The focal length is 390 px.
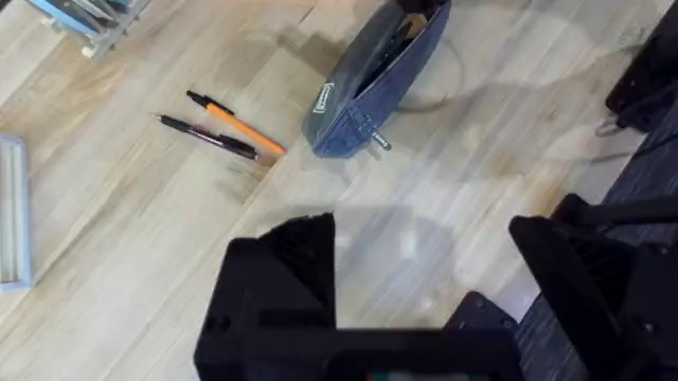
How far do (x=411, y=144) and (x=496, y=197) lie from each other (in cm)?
12.6

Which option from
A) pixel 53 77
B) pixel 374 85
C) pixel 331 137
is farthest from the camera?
pixel 53 77

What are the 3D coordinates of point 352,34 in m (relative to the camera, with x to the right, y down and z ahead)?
(0.021, -0.210, 0.506)

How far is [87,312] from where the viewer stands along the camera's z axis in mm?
461

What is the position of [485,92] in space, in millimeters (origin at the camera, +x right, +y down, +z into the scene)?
(195, -132, 501)

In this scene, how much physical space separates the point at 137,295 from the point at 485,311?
0.418m

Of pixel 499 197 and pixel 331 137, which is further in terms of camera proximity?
pixel 499 197

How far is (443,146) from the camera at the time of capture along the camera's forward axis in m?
0.492

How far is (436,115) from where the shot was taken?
1.629 ft

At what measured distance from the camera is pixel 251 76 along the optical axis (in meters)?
0.497

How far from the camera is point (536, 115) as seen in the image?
19.66 inches

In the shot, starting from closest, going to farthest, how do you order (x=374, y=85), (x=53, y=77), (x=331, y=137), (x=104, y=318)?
(x=374, y=85), (x=331, y=137), (x=104, y=318), (x=53, y=77)

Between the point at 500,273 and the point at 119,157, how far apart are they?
49.6 centimetres

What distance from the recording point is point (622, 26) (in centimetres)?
51.5

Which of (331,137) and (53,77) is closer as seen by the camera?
(331,137)

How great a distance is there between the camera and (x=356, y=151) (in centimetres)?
48.2

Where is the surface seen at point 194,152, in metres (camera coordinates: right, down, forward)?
(-0.178, -0.052, 0.485)

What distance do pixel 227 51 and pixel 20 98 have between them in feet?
0.873

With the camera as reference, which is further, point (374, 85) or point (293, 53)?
point (293, 53)

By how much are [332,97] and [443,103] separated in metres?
0.164

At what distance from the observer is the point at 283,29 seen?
0.505m

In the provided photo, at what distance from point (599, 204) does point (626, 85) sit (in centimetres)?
17.6

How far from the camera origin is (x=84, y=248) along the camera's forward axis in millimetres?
469
